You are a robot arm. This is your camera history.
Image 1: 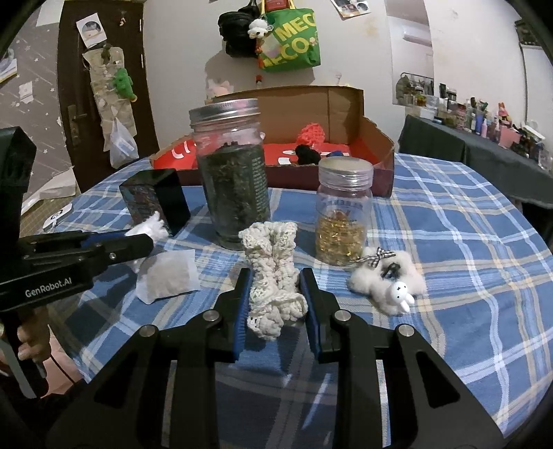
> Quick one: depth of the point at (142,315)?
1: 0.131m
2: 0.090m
1
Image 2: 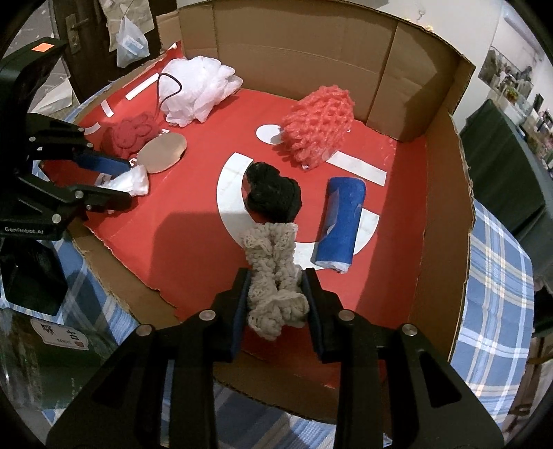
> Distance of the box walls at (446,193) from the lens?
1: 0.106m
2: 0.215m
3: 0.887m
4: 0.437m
1
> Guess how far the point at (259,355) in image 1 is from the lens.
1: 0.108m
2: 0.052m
1
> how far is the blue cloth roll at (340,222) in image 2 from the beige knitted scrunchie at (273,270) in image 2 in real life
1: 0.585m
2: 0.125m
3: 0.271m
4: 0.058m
4
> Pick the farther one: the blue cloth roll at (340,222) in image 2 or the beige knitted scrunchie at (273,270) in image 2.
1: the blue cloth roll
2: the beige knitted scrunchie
1
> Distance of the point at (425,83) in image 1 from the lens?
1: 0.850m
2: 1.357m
1
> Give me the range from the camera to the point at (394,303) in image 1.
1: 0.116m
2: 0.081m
1
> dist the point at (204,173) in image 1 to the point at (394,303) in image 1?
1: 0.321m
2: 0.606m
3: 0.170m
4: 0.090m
3
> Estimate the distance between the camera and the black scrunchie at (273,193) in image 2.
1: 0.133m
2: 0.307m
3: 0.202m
1
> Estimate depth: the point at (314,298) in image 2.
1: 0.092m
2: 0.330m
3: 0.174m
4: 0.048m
1
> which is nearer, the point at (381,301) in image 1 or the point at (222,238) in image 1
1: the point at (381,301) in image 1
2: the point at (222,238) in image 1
1
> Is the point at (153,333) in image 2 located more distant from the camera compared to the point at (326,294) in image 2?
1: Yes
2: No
2
